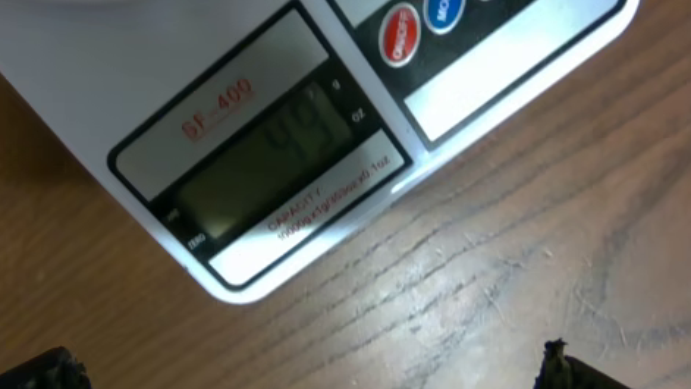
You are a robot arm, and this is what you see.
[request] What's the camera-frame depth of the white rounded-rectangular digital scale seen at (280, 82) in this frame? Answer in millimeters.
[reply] 129 mm
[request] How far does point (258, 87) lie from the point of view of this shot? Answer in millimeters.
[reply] 129 mm
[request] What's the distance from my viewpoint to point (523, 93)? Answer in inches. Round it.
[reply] 6 in
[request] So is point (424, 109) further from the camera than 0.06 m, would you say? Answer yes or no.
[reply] yes
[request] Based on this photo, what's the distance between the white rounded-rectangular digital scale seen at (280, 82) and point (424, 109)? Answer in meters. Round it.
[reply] 0.04 m
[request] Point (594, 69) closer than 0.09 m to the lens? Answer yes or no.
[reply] no
